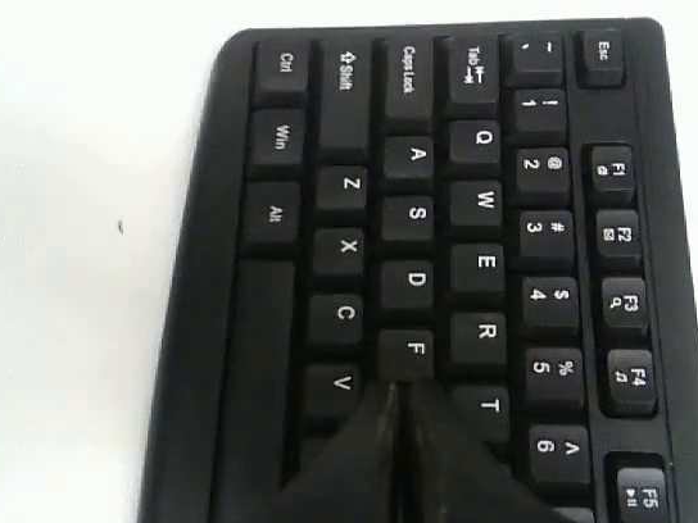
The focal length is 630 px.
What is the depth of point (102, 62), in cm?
21.7
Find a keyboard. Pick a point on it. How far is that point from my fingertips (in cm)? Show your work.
Where the fingertips would meet: pixel (402, 458), depth ~ 12.0 cm
Keyboard: pixel (444, 204), depth ~ 17.8 cm
Forward = object depth - fingertip depth = 17.8 - 12.0 = 5.8 cm
Right of the fingertips ~ 1.2 cm
Down from the fingertips ~ -5.5 cm
Straight-line distance = sqrt(forward**2 + right**2 + down**2) = sqrt(5.8**2 + 1.2**2 + (-5.5)**2) = 8.1 cm
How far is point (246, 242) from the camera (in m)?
0.178
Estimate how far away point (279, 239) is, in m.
0.177
